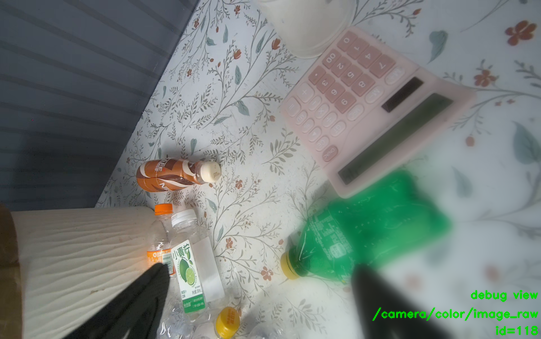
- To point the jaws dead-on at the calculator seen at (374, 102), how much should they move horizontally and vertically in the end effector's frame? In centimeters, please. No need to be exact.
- Right 11 cm; up 6 cm.
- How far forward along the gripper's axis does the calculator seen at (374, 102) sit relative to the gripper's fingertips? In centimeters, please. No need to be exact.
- Approx. 13 cm.
